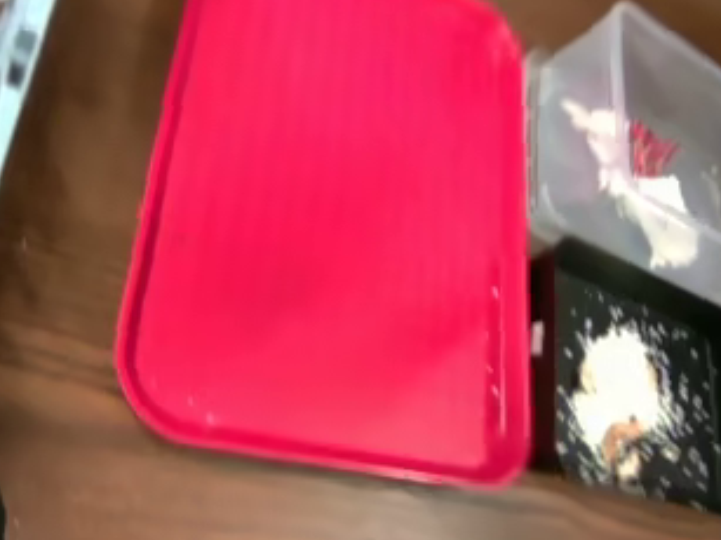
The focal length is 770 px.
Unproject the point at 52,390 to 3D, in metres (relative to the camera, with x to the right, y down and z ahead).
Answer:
(-0.153, 0.060, 0.384)

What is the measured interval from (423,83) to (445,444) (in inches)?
10.89

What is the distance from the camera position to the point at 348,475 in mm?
468

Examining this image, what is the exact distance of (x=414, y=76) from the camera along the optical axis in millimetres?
593

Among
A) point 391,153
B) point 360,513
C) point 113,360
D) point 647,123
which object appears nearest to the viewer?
point 113,360

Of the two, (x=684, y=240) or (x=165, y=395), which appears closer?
(x=165, y=395)

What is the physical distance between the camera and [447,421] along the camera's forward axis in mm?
520

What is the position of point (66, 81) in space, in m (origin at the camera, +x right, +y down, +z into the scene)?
(-0.168, -0.108, 0.432)

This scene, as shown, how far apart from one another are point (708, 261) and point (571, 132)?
0.527 ft

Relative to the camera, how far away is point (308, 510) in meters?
0.446

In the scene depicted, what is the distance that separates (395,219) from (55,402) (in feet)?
0.847

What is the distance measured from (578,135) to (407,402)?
10.41 inches

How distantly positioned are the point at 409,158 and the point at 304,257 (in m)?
0.130

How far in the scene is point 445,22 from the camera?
63.3 cm

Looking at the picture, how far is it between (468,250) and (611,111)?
0.154 m

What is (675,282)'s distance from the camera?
67.5cm

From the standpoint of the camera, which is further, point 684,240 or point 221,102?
point 684,240

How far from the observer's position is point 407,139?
571mm

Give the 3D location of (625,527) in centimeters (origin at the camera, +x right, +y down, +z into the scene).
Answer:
(20.5, 19.8, 59.4)

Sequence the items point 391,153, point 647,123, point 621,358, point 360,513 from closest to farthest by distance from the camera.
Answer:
point 360,513 → point 391,153 → point 621,358 → point 647,123

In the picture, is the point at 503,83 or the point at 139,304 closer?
the point at 139,304

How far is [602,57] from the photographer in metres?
0.607

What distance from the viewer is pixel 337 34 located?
55.9 centimetres
